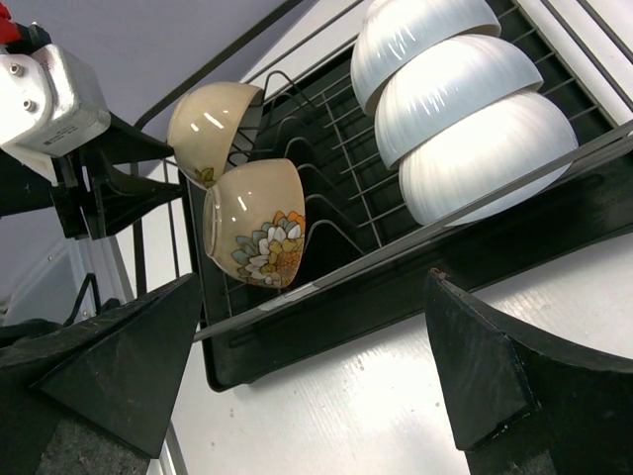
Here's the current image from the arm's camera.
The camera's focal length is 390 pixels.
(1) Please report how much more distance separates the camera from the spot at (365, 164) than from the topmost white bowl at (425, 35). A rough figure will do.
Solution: 14 cm
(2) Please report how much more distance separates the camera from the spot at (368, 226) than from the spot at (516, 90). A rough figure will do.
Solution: 14 cm
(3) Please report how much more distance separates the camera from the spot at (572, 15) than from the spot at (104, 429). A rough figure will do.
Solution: 27 cm
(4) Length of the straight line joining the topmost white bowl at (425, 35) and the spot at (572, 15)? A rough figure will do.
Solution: 20 cm
